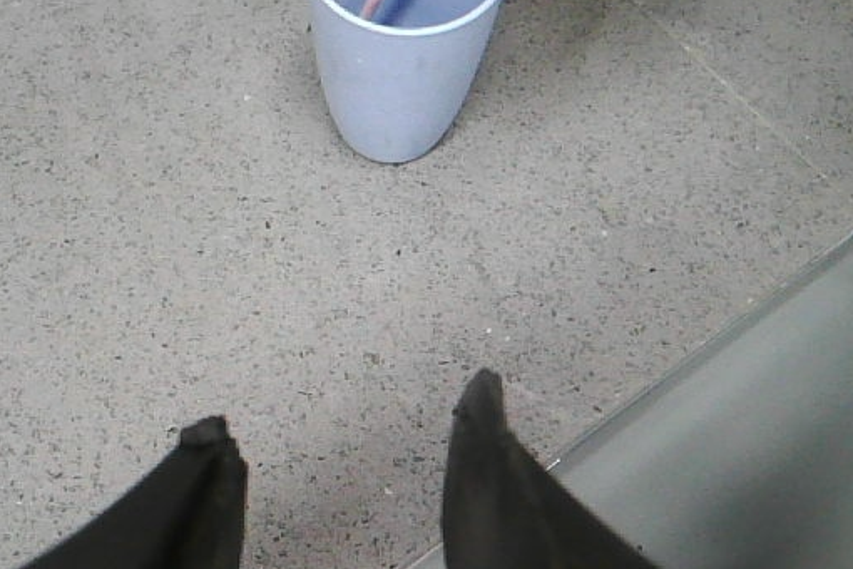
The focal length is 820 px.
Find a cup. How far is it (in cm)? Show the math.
Position in the image: (397, 69)
Edges: (315, 44), (485, 44)
Size in the image = 485 - 315 = 170 px
Actual size ≈ 6.7 cm
Depth = focal length * actual size / size in the image = 820 * 6.7 / 170 = 32.3 cm
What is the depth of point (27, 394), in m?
0.346
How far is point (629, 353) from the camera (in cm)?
35.6
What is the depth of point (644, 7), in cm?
43.9
